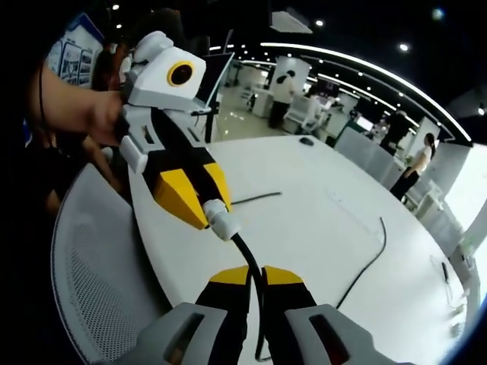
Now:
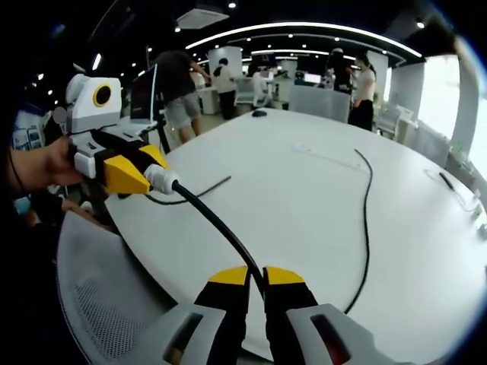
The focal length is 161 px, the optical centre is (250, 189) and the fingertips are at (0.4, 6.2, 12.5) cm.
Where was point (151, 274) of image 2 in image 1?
[153, 267]
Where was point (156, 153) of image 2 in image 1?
[220, 180]
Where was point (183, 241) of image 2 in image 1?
[197, 246]
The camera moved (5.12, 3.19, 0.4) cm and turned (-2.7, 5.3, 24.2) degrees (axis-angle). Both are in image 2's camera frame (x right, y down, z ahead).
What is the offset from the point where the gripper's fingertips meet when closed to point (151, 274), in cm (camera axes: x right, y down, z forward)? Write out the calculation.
In image 1: (153, 267)
Lens distortion: too large to triangulate
Depth ~ 23.1 cm
Right of the camera ~ -18.8 cm
Down from the camera ~ 16.3 cm
From the fingertips = (right, down, depth) - fingertips = (-18.8, 16.3, 23.1) - (0.4, 6.2, 12.5) = (-19.2, 10.1, 10.6) cm
Between the fingers? no
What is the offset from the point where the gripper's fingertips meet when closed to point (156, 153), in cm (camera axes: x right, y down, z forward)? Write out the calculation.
In image 1: (220, 180)
Lens distortion: too large to triangulate
Depth ~ 13.2 cm
Right of the camera ~ -9.0 cm
Down from the camera ~ -3.4 cm
From the fingertips = (right, down, depth) - fingertips = (-9.0, -3.4, 13.2) - (0.4, 6.2, 12.5) = (-9.4, -9.6, 0.7) cm
Between the fingers? no
